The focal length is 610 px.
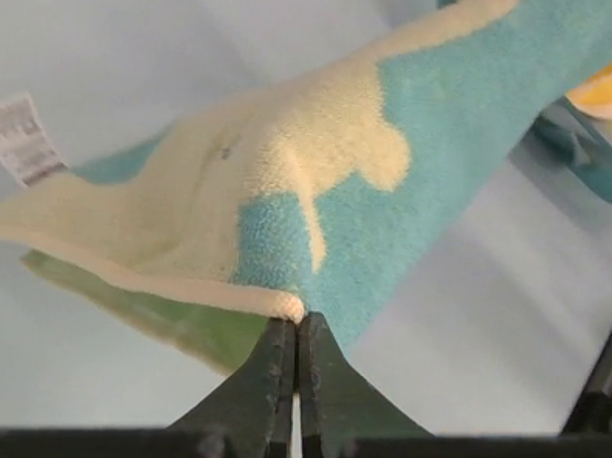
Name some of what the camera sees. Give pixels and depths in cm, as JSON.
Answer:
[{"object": "teal towel", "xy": [423, 175], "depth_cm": 18.6}]

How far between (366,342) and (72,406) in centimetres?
21.2

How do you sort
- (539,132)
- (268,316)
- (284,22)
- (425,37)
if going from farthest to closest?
(539,132)
(284,22)
(425,37)
(268,316)

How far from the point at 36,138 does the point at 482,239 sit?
371 millimetres

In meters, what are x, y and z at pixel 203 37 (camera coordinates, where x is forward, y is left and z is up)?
(0.469, 0.079, 0.148)

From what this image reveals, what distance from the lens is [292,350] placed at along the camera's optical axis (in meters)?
0.114

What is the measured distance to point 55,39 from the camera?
0.414 meters

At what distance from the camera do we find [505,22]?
224mm

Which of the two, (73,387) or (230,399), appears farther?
(73,387)

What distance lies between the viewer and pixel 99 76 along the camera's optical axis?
1.379 ft

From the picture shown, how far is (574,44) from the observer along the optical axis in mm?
235

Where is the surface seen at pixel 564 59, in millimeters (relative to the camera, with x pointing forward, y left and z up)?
(230, -98, 65)

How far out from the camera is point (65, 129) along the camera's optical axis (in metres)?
0.399

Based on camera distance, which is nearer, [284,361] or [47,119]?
[284,361]

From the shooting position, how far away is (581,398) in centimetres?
53.9

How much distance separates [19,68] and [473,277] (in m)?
0.386

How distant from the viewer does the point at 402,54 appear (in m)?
0.203

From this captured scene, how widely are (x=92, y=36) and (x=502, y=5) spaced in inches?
11.99
